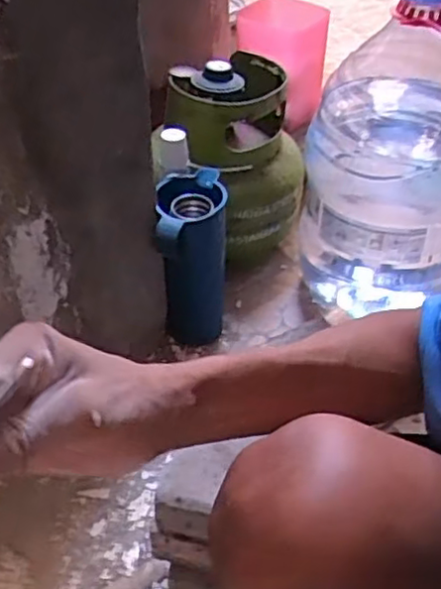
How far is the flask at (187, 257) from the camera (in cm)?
89.9
